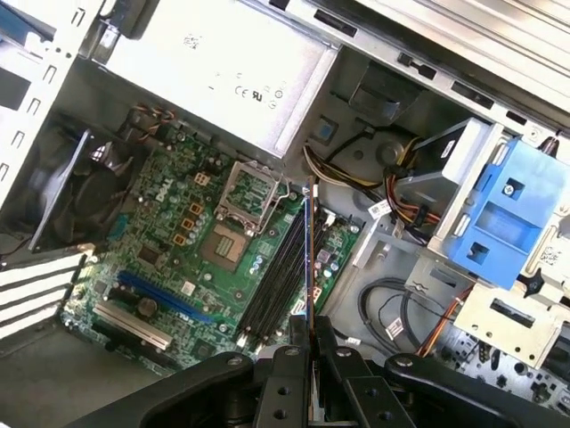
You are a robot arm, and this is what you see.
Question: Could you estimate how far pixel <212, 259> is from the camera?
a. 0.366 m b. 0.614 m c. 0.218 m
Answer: a. 0.366 m

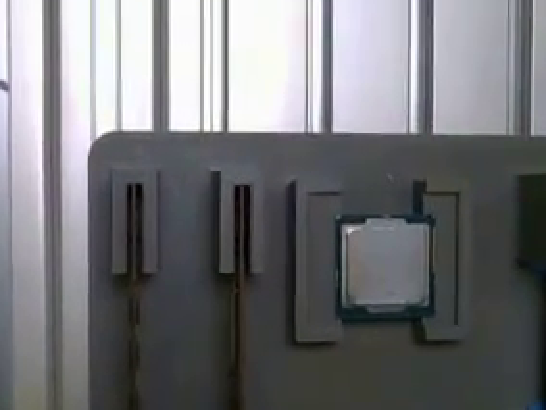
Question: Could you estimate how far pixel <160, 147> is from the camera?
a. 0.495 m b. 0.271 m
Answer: b. 0.271 m

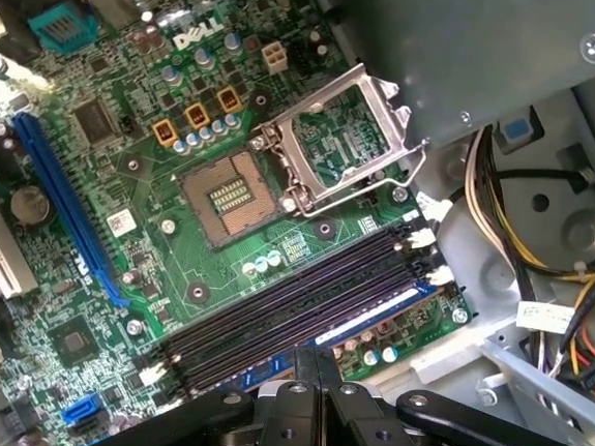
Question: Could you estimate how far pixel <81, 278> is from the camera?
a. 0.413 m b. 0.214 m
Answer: b. 0.214 m

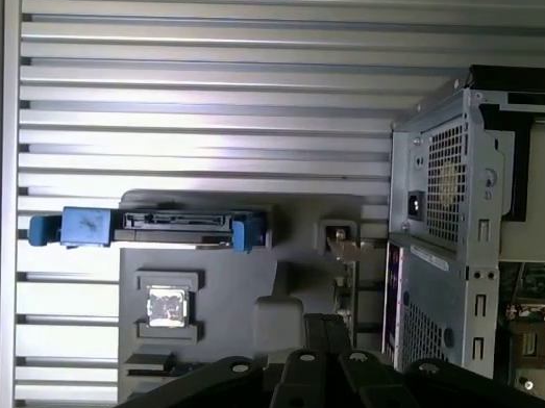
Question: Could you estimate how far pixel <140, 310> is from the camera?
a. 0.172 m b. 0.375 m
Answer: b. 0.375 m

